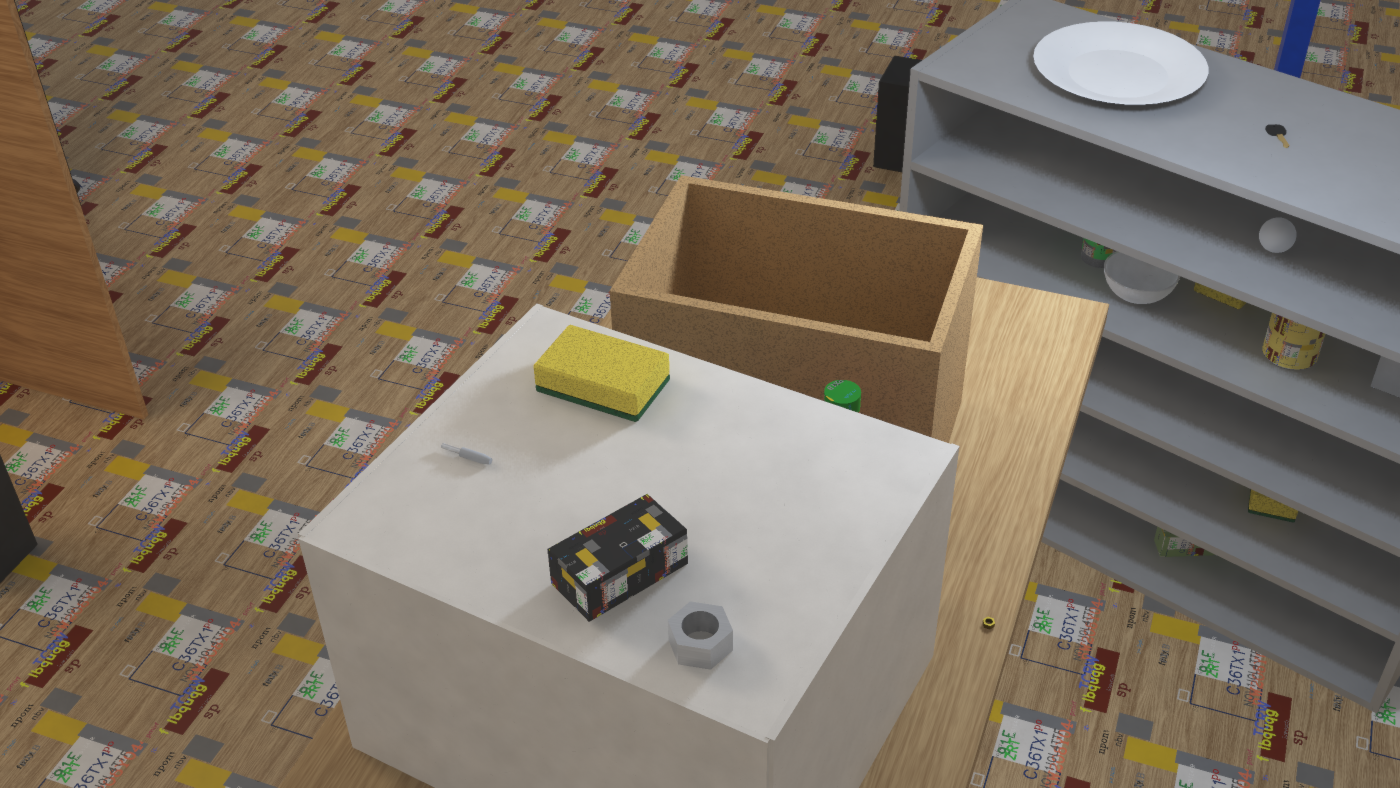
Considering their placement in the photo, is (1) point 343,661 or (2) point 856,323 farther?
(2) point 856,323

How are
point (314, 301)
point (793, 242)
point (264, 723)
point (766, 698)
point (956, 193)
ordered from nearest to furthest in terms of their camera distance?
point (766, 698), point (793, 242), point (264, 723), point (956, 193), point (314, 301)

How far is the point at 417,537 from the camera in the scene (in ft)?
3.695

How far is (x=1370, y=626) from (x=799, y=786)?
4.637ft

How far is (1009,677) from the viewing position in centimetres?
232.2

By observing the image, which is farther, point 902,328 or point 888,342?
point 902,328

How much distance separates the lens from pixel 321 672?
7.707 ft

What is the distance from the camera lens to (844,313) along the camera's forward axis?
5.140 feet

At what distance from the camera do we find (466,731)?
3.846 ft

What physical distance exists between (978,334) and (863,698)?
2.059ft

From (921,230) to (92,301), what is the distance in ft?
5.569

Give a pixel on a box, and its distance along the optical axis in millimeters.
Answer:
(618, 556), 1059 millimeters

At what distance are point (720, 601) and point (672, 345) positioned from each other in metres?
0.387

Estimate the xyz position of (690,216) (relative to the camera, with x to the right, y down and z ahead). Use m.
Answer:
(-0.009, -0.177, 1.551)

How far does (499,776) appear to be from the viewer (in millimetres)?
1188

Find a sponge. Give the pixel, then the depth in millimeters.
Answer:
(602, 372), 1222 millimeters

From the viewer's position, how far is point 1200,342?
219.4 centimetres

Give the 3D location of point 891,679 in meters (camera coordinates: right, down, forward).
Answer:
(0.152, 0.226, 1.232)

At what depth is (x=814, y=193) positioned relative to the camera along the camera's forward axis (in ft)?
10.919
